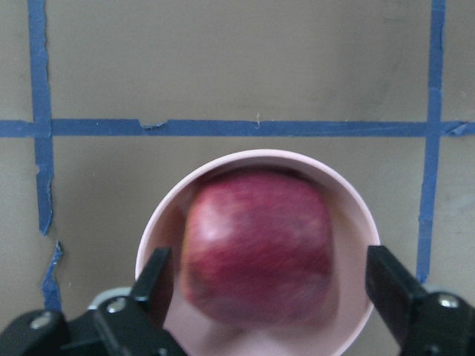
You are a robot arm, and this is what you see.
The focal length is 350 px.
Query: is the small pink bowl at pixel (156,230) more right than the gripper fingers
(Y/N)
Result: N
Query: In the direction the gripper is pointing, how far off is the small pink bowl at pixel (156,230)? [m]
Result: 0.006 meters
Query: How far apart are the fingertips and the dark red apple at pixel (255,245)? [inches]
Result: 0.4 inches
